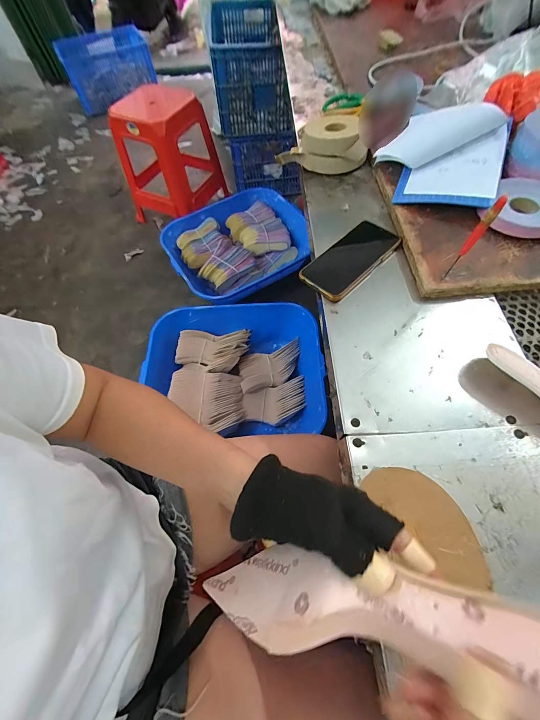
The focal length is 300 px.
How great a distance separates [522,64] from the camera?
576 mm

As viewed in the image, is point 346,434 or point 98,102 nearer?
point 346,434

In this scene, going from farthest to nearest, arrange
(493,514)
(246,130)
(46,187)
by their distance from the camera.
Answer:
(46,187), (246,130), (493,514)

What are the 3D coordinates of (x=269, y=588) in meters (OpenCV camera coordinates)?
(-0.001, 0.167, 0.220)

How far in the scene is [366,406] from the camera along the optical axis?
1.164 ft

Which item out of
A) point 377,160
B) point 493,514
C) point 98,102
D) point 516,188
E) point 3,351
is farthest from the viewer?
point 98,102

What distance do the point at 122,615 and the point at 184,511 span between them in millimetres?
165

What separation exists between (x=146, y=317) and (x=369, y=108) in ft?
3.678

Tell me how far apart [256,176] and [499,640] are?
70.63 inches

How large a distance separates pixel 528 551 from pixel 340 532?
0.708ft

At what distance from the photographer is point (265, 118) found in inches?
53.88

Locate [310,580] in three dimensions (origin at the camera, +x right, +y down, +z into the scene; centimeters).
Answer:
(2.8, 14.9, 20.3)

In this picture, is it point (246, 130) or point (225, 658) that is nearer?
point (225, 658)

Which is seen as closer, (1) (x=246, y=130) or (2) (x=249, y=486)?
(2) (x=249, y=486)

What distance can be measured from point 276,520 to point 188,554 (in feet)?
0.896

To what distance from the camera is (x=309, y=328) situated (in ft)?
3.707

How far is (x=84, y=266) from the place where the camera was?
5.127ft

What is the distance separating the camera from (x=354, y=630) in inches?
7.12

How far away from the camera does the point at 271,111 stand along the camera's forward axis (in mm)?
1354

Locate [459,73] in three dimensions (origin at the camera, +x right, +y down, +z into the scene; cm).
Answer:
(41.1, -62.1, 64.9)

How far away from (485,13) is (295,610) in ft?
4.253

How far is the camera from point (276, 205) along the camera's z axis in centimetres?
138.4

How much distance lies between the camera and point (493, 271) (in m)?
0.414
